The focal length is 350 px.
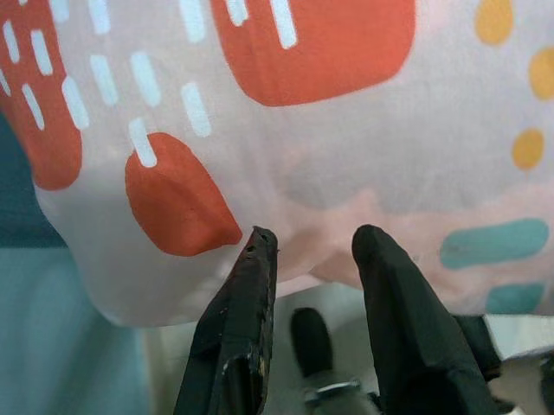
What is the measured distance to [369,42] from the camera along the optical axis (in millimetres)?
105

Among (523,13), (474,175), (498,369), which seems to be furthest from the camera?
(498,369)

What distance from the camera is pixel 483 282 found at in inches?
7.81

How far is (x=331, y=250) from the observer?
14.7 centimetres

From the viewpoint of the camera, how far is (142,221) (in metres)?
0.136

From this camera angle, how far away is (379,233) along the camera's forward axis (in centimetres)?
9.8

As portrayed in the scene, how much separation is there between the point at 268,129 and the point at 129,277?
9.3cm

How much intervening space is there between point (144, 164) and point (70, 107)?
3.2cm

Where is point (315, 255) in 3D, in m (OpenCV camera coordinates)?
(0.013, 0.020, 0.152)

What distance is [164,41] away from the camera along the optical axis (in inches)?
4.36

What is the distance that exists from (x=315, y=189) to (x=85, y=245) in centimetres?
10.4

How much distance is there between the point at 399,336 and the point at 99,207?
0.392 feet

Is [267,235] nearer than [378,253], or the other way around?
[378,253]

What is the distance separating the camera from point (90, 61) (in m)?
0.116

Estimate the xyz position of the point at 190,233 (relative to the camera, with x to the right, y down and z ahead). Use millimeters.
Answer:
(-38, 10, 139)

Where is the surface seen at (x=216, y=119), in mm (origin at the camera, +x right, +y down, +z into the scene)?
(-23, -30, 117)

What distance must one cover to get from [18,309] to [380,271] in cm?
38.8

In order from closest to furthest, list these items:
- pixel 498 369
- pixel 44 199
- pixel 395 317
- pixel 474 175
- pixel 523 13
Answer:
1. pixel 395 317
2. pixel 523 13
3. pixel 474 175
4. pixel 44 199
5. pixel 498 369

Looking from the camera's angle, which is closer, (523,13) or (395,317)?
(395,317)

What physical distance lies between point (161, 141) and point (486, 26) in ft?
0.355

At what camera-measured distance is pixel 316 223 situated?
0.136 metres

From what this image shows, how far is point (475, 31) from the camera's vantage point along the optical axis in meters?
0.104

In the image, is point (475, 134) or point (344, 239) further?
point (344, 239)
